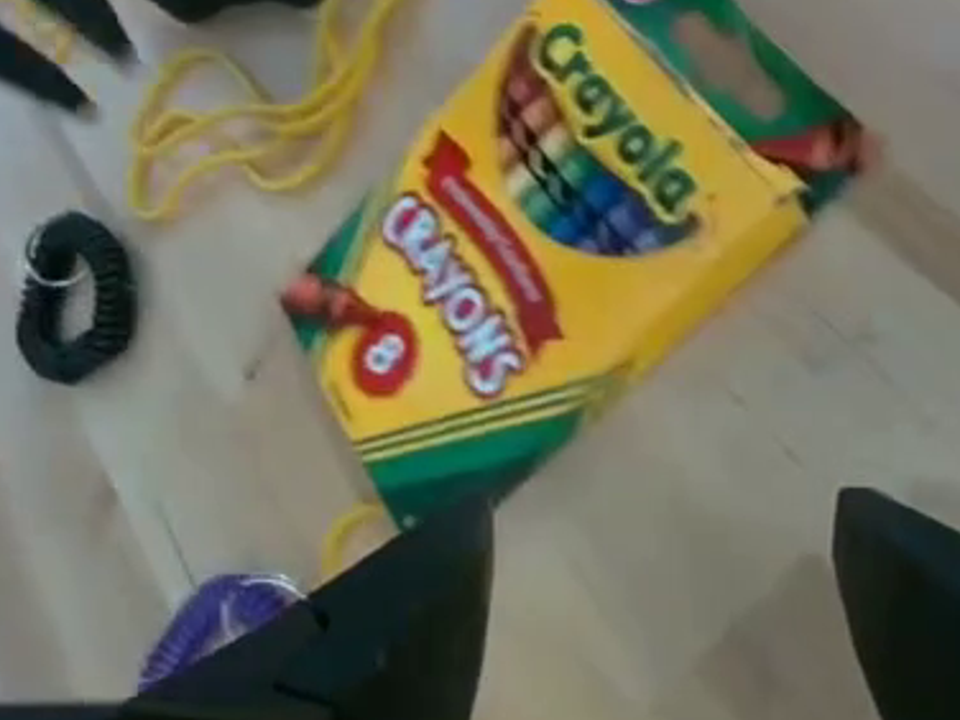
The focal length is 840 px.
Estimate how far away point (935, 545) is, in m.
0.087
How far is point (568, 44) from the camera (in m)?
0.165
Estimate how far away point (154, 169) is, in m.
0.239
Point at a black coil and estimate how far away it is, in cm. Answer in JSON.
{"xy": [72, 243], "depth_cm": 23.9}
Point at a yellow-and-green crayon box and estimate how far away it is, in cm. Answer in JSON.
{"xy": [583, 208], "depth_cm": 15.8}
